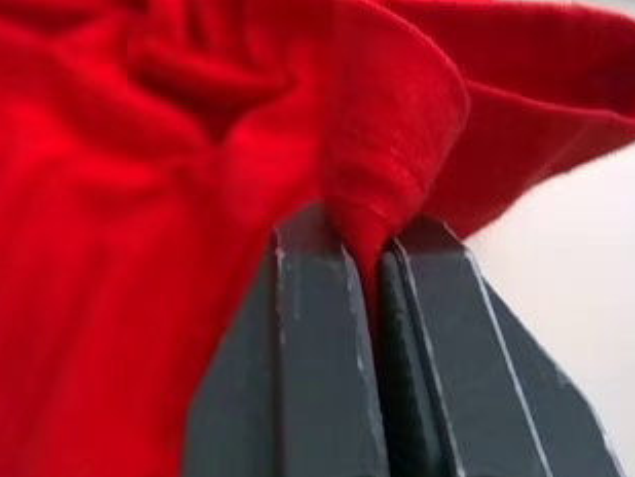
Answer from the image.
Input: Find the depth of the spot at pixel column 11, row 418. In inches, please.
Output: 6.1 inches.
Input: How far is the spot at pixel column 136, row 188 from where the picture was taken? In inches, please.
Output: 7.7 inches.
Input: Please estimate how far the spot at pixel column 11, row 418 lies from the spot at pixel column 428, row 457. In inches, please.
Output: 4.6 inches.
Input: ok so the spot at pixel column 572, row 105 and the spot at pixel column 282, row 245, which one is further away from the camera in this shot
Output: The spot at pixel column 572, row 105.
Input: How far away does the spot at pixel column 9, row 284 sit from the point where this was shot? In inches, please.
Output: 6.8 inches.
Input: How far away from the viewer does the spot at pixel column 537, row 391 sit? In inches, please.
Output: 2.6 inches.
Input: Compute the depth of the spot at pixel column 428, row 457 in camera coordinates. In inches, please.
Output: 2.5 inches.
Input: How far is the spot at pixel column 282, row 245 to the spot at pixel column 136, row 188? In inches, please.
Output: 5.0 inches.
